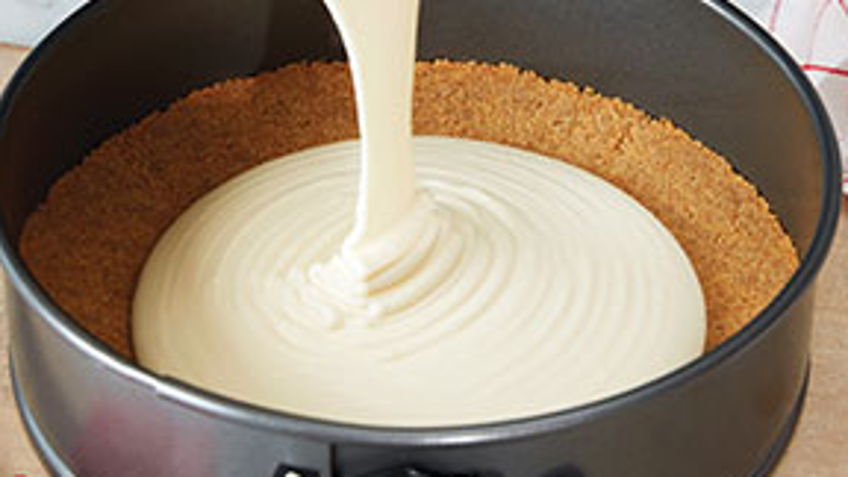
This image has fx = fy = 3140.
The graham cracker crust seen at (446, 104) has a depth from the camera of 40 inches.
